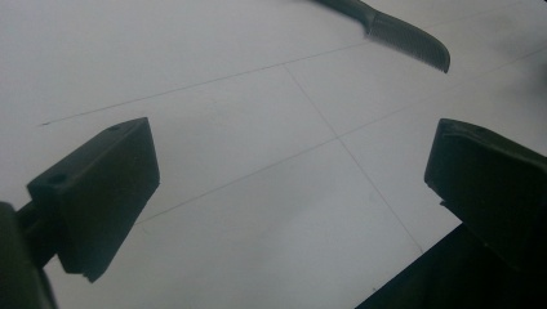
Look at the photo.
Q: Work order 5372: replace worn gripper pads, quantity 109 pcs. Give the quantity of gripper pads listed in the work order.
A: 109 pcs
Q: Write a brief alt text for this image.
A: Gripper view of a lined pale surface
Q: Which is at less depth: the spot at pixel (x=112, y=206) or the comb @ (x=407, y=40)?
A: the spot at pixel (x=112, y=206)
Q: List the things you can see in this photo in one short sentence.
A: A dark comb, two dark gripper fingers, a pale surface with thin lines, and a dark area at the bottom right are visible.
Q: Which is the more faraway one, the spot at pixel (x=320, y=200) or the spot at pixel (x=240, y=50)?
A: the spot at pixel (x=240, y=50)
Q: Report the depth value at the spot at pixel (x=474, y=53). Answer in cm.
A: 35.7 centimeters
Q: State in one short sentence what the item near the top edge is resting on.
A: The comb is lying on a pale surface marked with thin lines.
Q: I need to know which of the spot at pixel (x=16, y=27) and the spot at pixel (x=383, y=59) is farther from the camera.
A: the spot at pixel (x=383, y=59)
